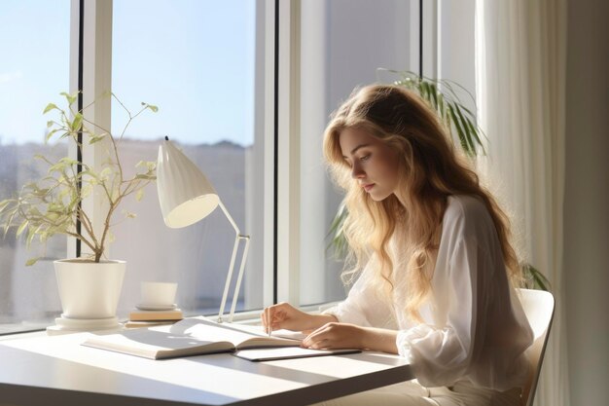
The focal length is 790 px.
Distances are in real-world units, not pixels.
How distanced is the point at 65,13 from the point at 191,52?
1.83 feet

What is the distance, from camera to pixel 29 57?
2.18 meters

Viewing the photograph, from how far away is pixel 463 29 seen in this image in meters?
3.73

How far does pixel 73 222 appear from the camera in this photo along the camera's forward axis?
194cm

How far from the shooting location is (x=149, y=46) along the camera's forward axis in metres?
2.56

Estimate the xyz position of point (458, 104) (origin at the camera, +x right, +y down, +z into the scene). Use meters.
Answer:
(0.67, -0.42, 3.39)

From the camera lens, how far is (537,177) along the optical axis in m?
3.29

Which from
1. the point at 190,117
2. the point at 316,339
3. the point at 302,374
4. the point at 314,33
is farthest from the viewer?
the point at 314,33

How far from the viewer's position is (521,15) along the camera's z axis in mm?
3238

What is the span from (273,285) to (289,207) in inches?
12.2

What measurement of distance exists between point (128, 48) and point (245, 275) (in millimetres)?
968

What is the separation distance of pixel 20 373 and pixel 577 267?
9.58 feet

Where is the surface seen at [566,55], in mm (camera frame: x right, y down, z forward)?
(1184, -668, 3549)

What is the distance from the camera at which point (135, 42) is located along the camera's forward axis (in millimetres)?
2520

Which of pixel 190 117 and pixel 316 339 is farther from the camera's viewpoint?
pixel 190 117

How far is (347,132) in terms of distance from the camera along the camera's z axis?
71.9 inches

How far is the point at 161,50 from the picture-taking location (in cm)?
261

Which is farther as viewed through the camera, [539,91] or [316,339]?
[539,91]

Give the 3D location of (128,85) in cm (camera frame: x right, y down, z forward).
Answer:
(-56, -37, 249)

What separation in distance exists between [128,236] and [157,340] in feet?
3.36

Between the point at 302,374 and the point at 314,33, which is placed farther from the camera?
the point at 314,33

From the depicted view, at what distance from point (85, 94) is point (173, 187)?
611mm

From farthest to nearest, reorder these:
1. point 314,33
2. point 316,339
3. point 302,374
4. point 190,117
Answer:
1. point 314,33
2. point 190,117
3. point 316,339
4. point 302,374
